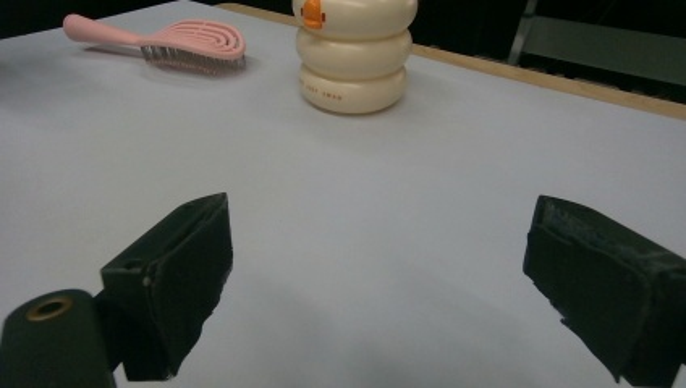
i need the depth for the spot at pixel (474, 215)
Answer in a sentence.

Relative to the camera, the spot at pixel (474, 215) sits at a depth of 8.8 inches.

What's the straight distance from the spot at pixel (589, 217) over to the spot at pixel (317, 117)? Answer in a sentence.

Going straight from the spot at pixel (589, 217) to the spot at pixel (317, 117) covers 10.3 inches.

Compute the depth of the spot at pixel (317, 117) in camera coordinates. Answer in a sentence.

As far as I can tell, the spot at pixel (317, 117) is 12.3 inches from the camera.

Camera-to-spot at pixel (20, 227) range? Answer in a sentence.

The spot at pixel (20, 227) lies at roughly 8.3 inches from the camera.

